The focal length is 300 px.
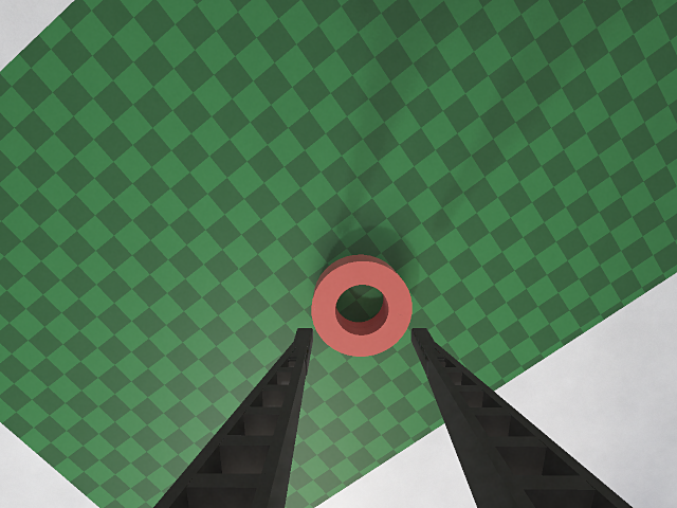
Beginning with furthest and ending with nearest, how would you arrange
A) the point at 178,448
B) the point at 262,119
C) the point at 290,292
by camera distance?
1. the point at 178,448
2. the point at 290,292
3. the point at 262,119

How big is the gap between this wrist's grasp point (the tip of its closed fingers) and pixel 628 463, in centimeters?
25.4

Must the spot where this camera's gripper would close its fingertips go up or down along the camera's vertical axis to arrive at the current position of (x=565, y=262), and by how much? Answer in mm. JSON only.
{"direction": "up", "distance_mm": 34}

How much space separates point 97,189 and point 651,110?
333mm

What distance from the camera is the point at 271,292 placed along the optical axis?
0.20 metres

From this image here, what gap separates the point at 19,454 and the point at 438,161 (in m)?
0.35

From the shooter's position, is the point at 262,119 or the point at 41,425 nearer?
the point at 262,119

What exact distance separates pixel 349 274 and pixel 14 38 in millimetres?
224

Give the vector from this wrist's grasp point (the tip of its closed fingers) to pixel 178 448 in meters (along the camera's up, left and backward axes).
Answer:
(-0.100, 0.127, -0.068)

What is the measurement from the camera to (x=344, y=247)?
192mm

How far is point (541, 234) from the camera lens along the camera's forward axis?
19.3 cm

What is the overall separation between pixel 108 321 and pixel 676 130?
0.37m

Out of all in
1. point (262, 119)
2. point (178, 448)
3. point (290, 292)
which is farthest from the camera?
point (178, 448)

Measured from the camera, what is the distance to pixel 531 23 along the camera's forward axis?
169mm

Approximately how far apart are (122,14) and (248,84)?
0.07 meters

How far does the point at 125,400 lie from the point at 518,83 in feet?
1.06

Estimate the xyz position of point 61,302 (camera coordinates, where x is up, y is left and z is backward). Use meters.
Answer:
(-0.031, 0.178, -0.194)

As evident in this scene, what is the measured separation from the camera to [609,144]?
18.3 cm

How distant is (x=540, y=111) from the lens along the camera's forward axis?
17.9cm

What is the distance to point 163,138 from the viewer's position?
0.18m

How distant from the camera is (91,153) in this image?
17.7 centimetres

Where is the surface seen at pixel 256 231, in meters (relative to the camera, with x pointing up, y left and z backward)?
(0.014, 0.051, -0.188)

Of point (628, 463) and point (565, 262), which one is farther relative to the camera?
point (628, 463)

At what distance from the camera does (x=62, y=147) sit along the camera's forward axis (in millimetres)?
176

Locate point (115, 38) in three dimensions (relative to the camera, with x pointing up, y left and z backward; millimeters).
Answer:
(118, 122, -166)

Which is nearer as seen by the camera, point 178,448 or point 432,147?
point 432,147

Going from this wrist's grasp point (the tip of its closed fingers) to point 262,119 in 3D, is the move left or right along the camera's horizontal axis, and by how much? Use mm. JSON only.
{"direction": "left", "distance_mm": 55}
